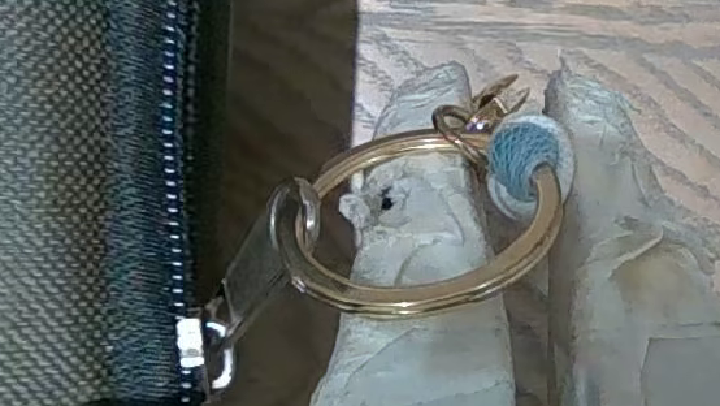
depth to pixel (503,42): 11.3 in
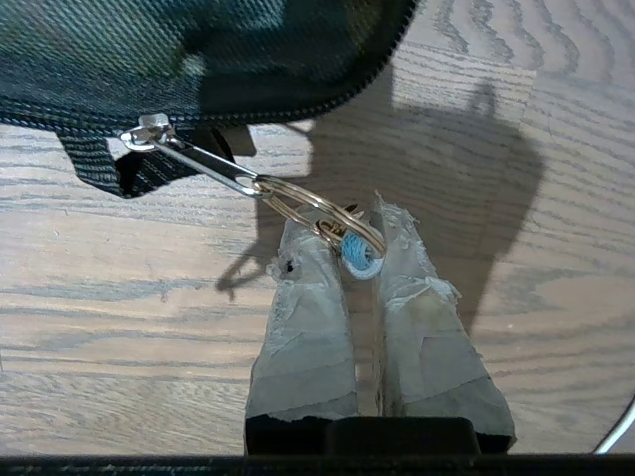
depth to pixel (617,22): 10.1 in
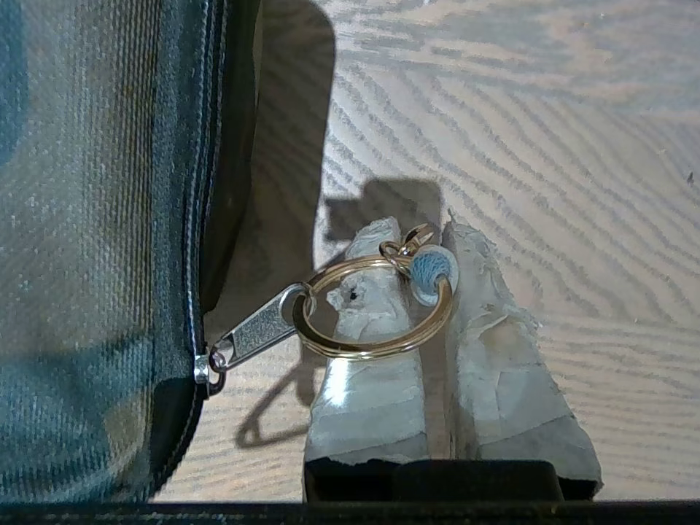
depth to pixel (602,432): 12.0 in
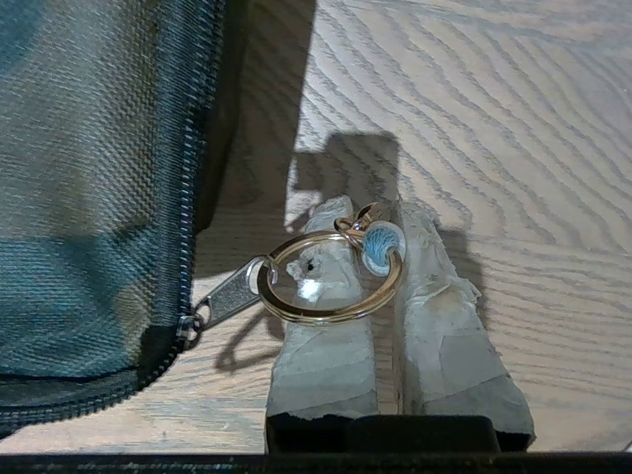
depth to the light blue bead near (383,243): 4.1 in
